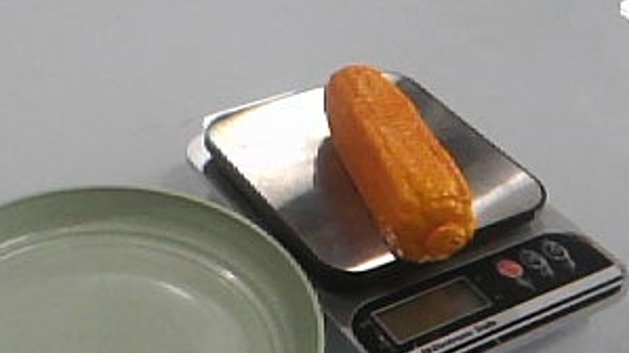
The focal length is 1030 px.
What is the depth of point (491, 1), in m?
0.764
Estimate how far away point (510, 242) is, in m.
0.507
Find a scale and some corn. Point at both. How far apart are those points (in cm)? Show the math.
Scale: pixel (428, 322), depth ≈ 46.2 cm
Corn: pixel (404, 173), depth ≈ 46.0 cm
Gap in the image plane ≈ 6.8 cm
Depth gap = 46.2 - 46.0 = 0.2 cm
Total distance = √(gap in the image plane² + depth gap²) = √(6.8² + 0.2²) = 6.8 cm
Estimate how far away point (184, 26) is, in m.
0.723
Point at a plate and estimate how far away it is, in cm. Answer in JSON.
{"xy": [133, 309], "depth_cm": 48.6}
